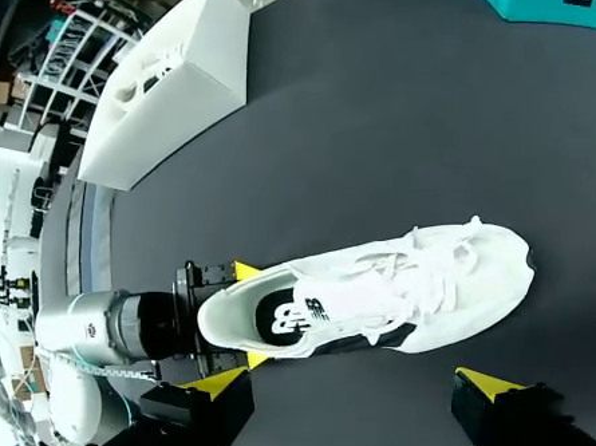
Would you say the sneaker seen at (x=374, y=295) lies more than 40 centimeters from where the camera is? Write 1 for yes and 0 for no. 0
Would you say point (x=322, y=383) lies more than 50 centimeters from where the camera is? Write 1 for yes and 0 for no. 0
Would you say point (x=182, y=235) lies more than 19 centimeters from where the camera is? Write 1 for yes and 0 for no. 1
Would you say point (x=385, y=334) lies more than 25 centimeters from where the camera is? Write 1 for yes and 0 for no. 0
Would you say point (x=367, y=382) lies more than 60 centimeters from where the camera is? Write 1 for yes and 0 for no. 0
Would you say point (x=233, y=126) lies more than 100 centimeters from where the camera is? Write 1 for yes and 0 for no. 0
